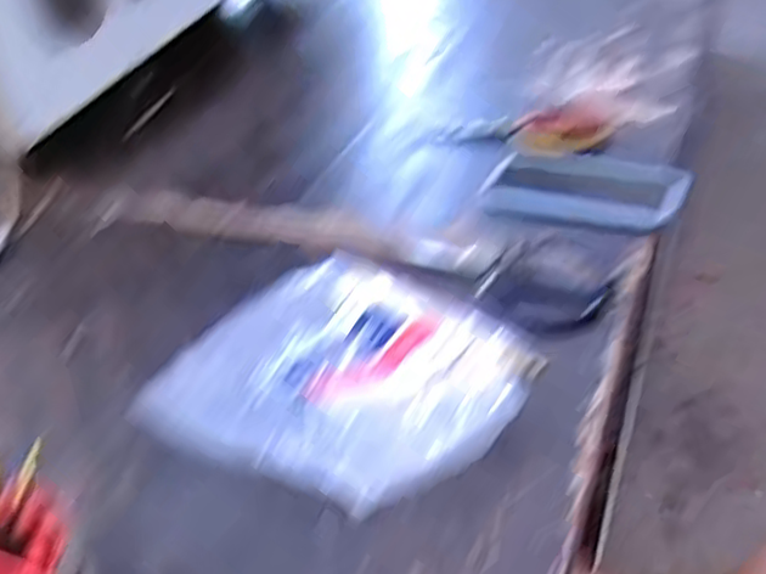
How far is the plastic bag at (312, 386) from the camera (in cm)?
56.4
